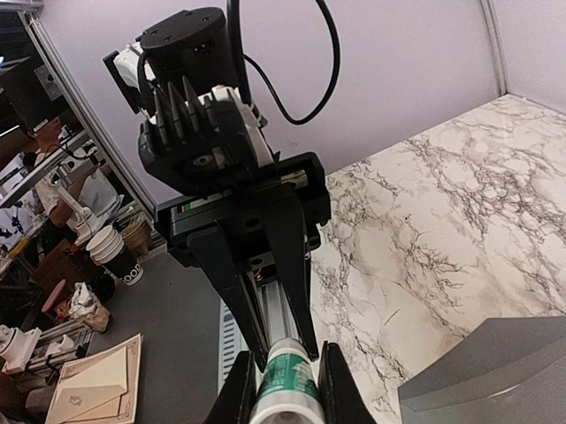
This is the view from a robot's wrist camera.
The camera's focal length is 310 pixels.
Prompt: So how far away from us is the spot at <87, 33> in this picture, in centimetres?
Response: Estimated at 51.9 cm.

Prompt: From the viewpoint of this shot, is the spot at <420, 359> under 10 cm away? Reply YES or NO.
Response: NO

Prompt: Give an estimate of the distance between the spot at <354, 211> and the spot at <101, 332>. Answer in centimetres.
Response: The distance is about 61.0 cm.

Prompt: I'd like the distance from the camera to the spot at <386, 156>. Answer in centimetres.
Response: Roughly 64.6 cm.

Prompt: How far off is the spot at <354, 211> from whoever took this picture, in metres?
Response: It's 0.547 m away.

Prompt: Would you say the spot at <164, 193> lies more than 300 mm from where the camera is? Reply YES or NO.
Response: YES

